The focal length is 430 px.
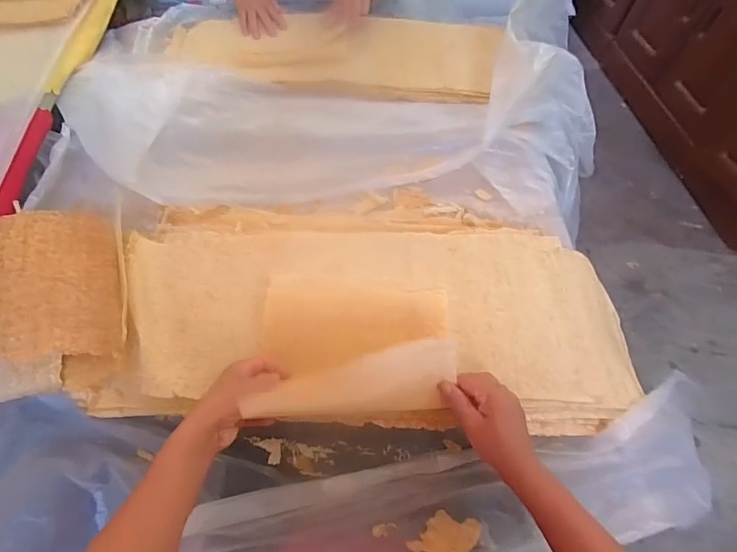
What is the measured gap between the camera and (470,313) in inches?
25.47

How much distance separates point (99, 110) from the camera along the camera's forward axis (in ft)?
2.416

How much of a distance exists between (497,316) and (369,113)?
489 mm

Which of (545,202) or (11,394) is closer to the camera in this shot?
(11,394)

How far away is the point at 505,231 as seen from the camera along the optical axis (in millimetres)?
730

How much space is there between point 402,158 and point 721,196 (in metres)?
1.160

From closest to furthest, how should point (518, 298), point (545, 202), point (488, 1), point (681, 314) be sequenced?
1. point (518, 298)
2. point (545, 202)
3. point (681, 314)
4. point (488, 1)

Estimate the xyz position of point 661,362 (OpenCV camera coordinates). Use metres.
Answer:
(0.772, 0.222, 1.252)

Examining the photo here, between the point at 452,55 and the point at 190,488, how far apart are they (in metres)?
0.951

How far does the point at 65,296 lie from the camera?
1.935ft

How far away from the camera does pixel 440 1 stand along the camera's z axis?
1.263m

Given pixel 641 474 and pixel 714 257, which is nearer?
pixel 641 474

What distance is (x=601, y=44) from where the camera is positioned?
1824 millimetres

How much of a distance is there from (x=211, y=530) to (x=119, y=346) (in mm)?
273

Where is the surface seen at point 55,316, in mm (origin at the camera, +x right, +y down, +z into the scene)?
(-440, 57, 567)

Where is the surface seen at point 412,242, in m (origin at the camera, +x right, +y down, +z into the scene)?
(0.066, -0.055, 0.685)

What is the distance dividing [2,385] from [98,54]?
0.779m

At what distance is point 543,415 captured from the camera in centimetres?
60.4

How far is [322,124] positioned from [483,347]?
1.765 ft

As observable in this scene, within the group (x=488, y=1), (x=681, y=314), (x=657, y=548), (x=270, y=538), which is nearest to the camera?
(x=270, y=538)

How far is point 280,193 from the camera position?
797 millimetres

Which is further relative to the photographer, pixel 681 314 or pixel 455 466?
pixel 681 314

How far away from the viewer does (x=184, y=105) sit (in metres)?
0.804
